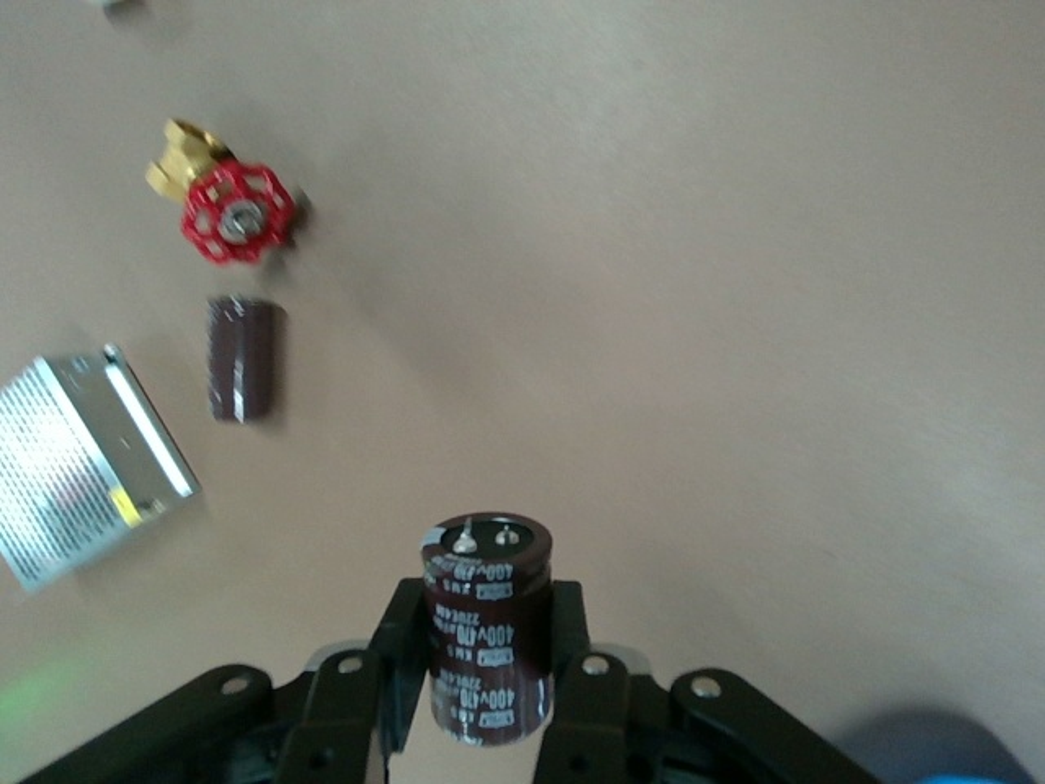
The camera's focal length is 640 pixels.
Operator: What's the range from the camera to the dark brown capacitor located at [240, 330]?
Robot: 315 millimetres
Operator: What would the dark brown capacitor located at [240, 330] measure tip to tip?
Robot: 62 millimetres
